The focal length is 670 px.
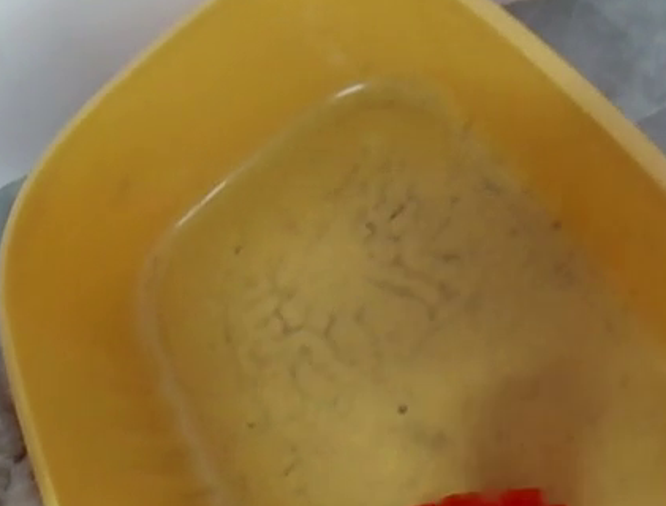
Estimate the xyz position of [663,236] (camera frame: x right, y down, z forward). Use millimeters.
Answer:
(68, -5, 127)

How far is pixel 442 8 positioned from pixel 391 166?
0.209 ft

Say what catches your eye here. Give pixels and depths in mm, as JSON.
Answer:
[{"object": "yellow tray", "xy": [27, 315], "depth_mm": 187}]

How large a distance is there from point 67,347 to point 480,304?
4.97 inches

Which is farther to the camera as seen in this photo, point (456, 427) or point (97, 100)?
point (97, 100)

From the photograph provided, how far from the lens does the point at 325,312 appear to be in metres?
0.21

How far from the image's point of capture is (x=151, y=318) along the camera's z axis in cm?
23.5

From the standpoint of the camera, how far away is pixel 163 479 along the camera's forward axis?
0.19m

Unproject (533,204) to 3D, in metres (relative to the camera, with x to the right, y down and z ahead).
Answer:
(0.059, -0.015, 0.190)

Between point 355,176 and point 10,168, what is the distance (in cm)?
19.7

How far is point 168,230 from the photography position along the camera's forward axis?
0.788ft

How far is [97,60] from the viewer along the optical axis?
0.824 ft

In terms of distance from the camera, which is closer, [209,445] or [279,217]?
[209,445]

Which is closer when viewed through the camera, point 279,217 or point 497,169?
point 497,169

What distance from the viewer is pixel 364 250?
8.27 inches

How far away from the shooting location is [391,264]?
0.670ft

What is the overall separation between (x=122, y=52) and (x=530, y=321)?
0.18 m

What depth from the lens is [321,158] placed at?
22.9 centimetres
